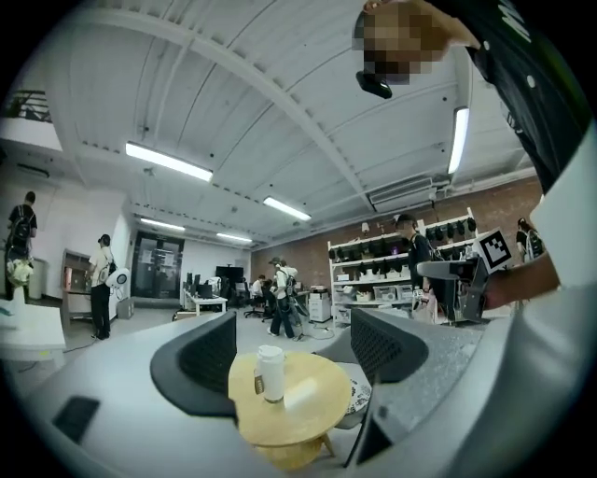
**Could you figure out which of the point at <318, 283> and the point at <187, 139> is farther away?
(a) the point at <187, 139> (b) the point at <318, 283>**
(b) the point at <318, 283>

**The point at <218, 170> farther than the point at <220, 123> by?
(a) 1.2 feet (b) 2.5 feet (c) 0.6 feet (d) 0.3 feet**
(b) 2.5 feet

**depth from camera for the point at <283, 239>
(a) 35.7 feet (b) 70.2 feet (c) 138.3 feet (d) 18.1 feet**
(d) 18.1 feet

**is the point at <184, 152> closer than 4.1 feet to the camera
(a) Yes (b) No**
(b) No

**how far is the point at <283, 239> from the point at <218, 170> in real life
(a) 12.1 feet (b) 21.1 feet**
(a) 12.1 feet

**what's the real distance the point at <184, 152> to the point at <252, 222>
(a) 9.6 feet (b) 34.7 feet (c) 18.2 feet**
(a) 9.6 feet

